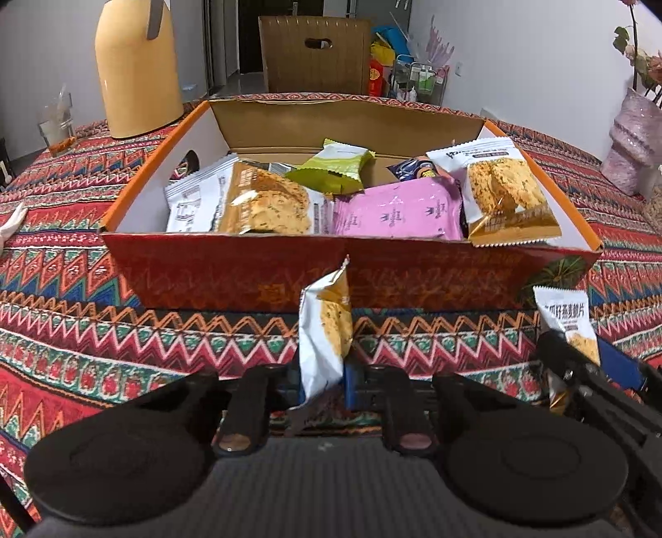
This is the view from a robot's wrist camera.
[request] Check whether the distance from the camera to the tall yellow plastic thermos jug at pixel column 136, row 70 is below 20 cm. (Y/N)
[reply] N
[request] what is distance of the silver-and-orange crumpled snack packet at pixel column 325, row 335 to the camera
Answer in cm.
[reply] 12.6 cm
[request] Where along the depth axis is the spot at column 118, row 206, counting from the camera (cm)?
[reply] 14.8 cm
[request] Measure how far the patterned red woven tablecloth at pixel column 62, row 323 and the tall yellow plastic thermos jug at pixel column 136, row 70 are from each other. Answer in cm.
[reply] 38.1 cm
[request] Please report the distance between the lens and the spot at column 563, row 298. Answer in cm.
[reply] 15.4 cm
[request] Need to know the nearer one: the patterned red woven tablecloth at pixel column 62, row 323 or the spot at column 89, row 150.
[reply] The patterned red woven tablecloth at pixel column 62, row 323
